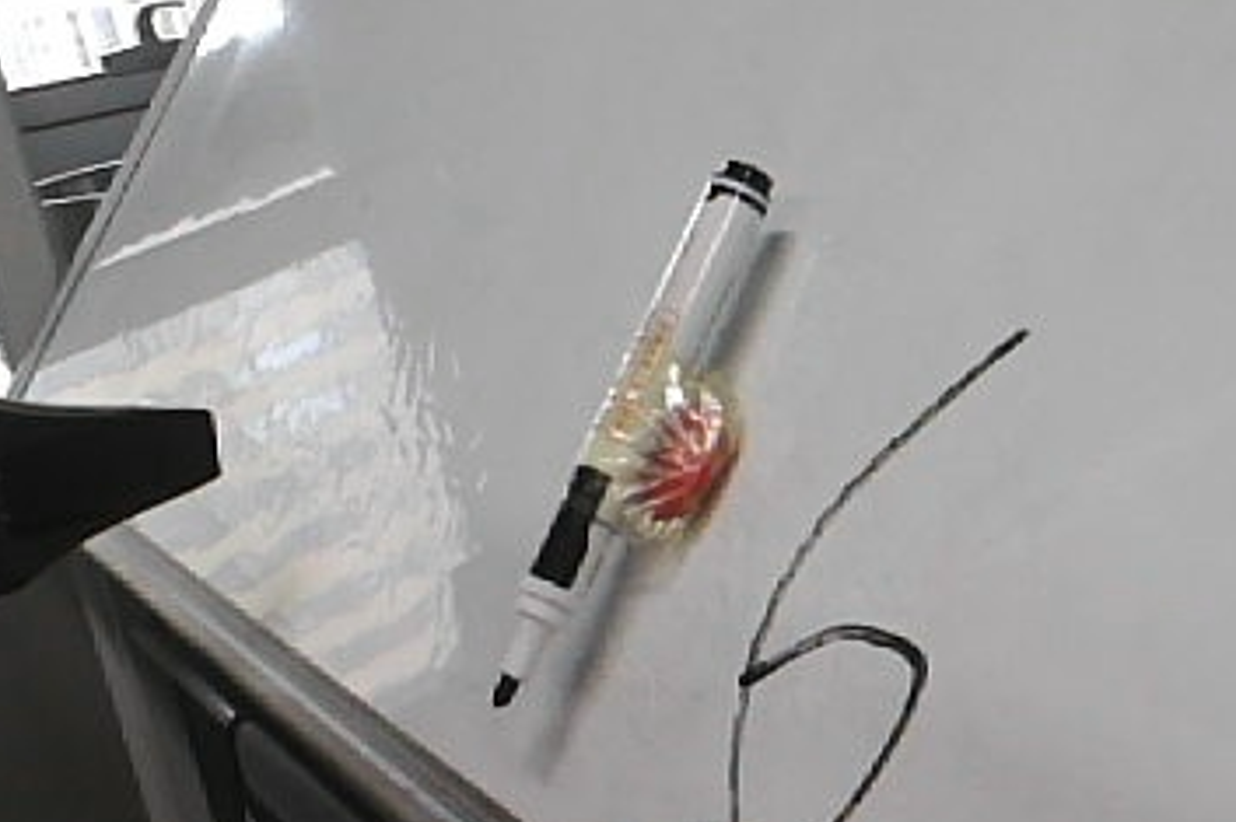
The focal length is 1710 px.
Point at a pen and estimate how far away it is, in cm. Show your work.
Pixel: (660, 417)
Edge pixels: (596, 422), (720, 480)
Size in the image = √((720 − 596)² + (480 − 422)²) = 137 px
Physical size ≈ 3.2 cm
Distance from the camera = focal length × physical size ÷ size in the image = 1710 × 3.2 ÷ 137 = 39.9 cm
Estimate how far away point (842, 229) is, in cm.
39.7
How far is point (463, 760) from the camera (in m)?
0.436
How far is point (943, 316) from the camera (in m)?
0.357
